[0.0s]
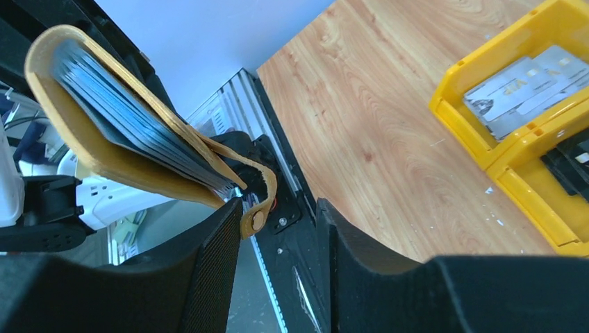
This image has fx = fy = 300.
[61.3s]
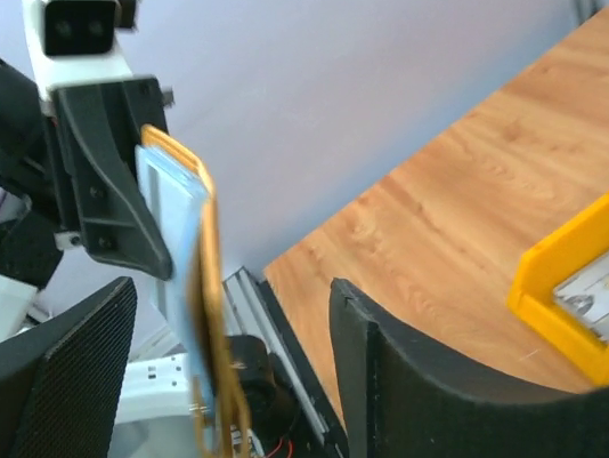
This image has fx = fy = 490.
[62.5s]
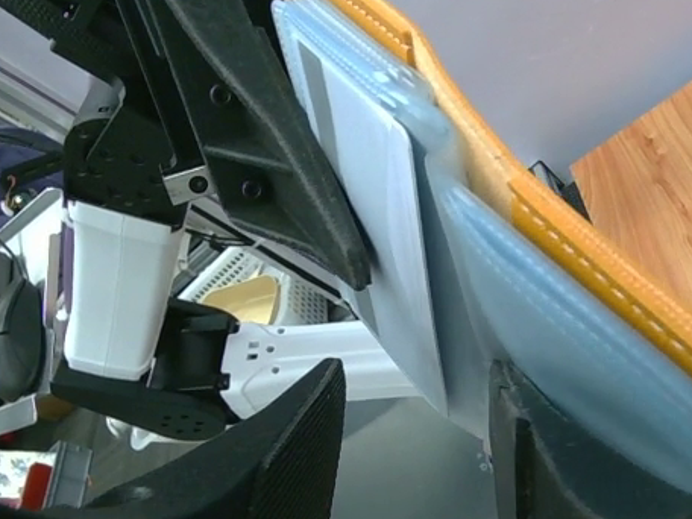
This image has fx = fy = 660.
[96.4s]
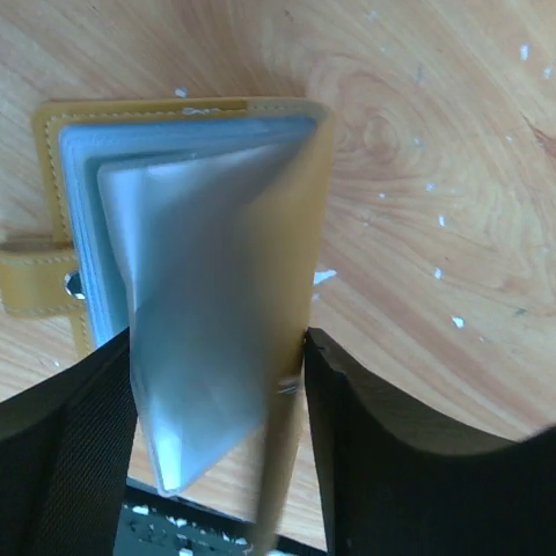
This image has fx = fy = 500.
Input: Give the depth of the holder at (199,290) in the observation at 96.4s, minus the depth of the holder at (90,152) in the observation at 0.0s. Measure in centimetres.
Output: 3.6 cm.
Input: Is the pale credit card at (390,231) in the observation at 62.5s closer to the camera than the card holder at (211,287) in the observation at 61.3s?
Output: Yes.
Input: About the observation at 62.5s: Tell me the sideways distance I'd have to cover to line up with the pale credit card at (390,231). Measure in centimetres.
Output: Left by 0.5 cm.
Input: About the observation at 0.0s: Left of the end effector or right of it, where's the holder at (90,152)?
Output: Left.
